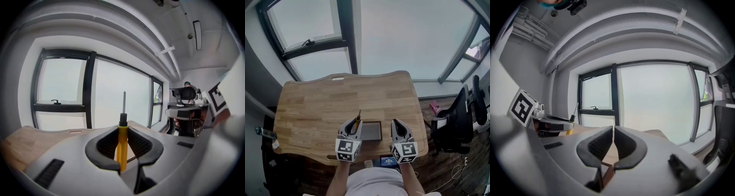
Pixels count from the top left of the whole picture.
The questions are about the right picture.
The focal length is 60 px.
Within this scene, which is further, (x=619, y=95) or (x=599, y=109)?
(x=599, y=109)

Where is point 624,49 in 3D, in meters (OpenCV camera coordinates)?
(0.154, -0.704, 0.693)

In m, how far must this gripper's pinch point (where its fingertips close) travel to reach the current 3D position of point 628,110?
0.92

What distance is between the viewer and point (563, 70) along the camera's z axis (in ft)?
3.78

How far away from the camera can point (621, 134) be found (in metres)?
0.08

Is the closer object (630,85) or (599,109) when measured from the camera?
(630,85)

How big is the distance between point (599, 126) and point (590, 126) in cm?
25.5

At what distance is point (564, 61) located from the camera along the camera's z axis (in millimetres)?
980

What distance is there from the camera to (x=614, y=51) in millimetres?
738

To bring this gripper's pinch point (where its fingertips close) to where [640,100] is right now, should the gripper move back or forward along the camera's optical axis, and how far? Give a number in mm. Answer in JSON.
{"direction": "forward", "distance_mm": 806}

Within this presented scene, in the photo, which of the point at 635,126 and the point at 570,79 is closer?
the point at 635,126

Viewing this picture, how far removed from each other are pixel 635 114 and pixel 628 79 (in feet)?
2.07

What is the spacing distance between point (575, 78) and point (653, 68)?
1.65m

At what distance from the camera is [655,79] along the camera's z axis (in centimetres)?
84.8

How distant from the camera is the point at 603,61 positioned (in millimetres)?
928

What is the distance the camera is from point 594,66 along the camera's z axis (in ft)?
3.40

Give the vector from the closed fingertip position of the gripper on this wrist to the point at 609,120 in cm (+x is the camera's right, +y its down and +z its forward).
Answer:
(-7.4, 37.1, 93.5)

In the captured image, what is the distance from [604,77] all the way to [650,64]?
0.93m

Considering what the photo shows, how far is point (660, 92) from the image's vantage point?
814mm

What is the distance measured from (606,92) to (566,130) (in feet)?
3.27

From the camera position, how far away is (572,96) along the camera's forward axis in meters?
1.10

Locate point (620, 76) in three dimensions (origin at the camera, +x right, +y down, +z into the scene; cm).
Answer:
(12.0, -39.5, 104.4)

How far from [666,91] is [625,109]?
2.610 feet

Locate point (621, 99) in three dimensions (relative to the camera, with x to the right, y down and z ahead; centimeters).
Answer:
(14.0, 2.7, 101.1)

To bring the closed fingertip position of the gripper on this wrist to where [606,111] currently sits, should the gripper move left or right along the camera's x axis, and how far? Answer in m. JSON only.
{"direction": "left", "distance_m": 0.126}
